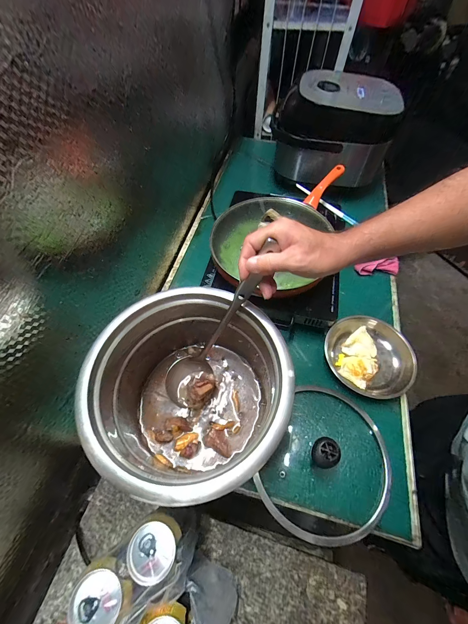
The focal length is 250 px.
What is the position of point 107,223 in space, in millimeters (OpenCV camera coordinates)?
(-213, -149, 428)

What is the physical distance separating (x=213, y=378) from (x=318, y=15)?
1404mm

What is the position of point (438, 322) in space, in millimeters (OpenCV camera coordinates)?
(1286, 68, 1599)

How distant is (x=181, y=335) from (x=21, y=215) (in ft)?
1.049

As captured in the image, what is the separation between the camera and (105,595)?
272 mm

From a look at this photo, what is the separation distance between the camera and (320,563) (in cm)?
41.0

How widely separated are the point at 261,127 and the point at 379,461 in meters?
1.409

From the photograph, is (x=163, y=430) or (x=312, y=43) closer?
(x=163, y=430)

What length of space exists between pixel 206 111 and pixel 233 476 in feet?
3.532

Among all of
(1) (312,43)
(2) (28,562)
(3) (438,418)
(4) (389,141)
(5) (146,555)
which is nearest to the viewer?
(5) (146,555)

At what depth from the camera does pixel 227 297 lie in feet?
1.246

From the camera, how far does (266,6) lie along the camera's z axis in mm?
949

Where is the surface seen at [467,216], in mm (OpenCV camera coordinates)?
(261, -106, 284)

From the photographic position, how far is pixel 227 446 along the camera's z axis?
16.84 inches

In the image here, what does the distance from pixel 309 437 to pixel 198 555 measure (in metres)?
0.253

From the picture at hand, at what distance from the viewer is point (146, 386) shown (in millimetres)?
480

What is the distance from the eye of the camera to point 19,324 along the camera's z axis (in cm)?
30.4

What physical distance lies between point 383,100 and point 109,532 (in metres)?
1.215

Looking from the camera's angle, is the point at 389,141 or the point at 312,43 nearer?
the point at 389,141

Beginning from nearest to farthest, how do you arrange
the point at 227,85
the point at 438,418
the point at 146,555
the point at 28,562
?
the point at 146,555 < the point at 28,562 < the point at 438,418 < the point at 227,85

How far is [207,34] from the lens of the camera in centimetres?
79.9

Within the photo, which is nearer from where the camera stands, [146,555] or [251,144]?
[146,555]

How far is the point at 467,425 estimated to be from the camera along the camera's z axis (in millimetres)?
463
